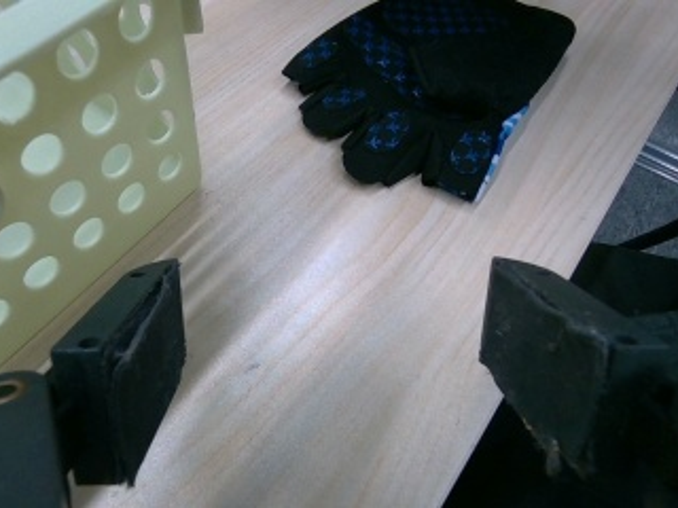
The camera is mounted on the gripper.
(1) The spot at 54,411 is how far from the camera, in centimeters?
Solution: It's roughly 5.5cm from the lens.
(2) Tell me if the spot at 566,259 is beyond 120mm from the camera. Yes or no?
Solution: yes
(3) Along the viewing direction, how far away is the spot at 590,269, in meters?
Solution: 0.277m.
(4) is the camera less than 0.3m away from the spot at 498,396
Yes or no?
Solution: yes
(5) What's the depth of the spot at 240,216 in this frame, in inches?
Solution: 5.8in or so.
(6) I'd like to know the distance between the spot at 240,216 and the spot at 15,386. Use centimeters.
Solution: ~9.6cm
